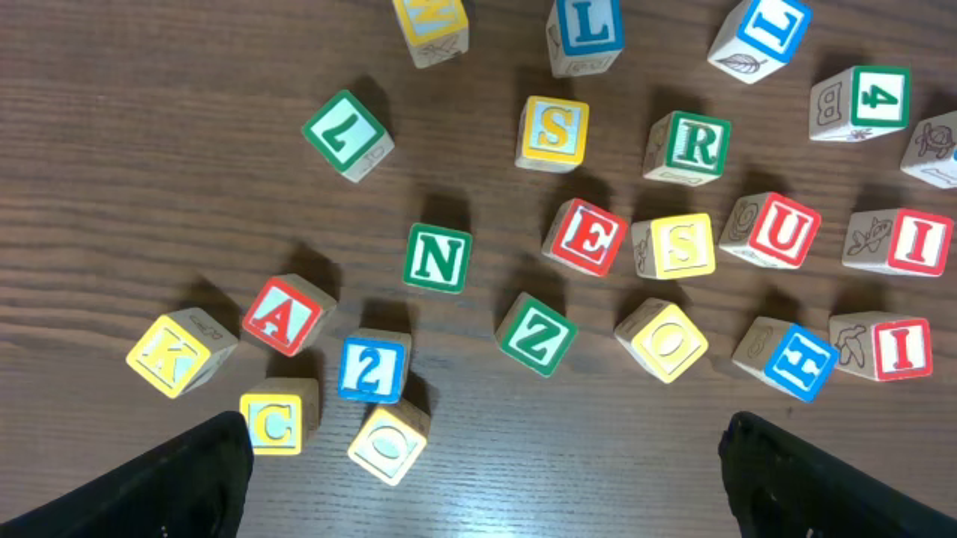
Operator: During a left-to-right gripper sweep in the camera's view, is the yellow-faced cube at pixel (660, 335) reached after or before the gripper's present spot?
Robot: after
Operator: Would a small leftward step of the gripper, as seen by the wrist camera, shrink its side-to-side gap to the yellow-faced cube at pixel (660, 335)?
Robot: no
